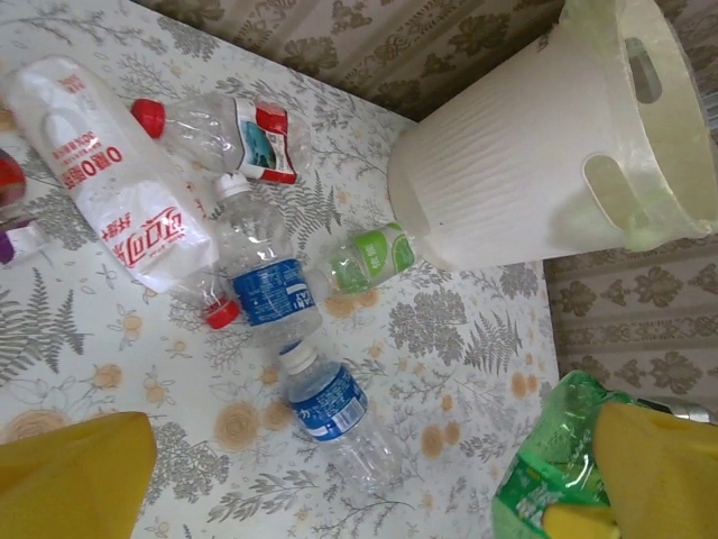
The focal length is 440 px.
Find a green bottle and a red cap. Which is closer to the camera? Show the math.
Green bottle: pixel (552, 471), depth ≈ 25.8 cm
Red cap: pixel (148, 111), depth ≈ 35.4 cm
Depths: 25.8 < 35.4
Answer: green bottle
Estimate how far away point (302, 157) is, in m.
0.50
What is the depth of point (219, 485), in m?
0.37
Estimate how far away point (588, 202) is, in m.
0.40
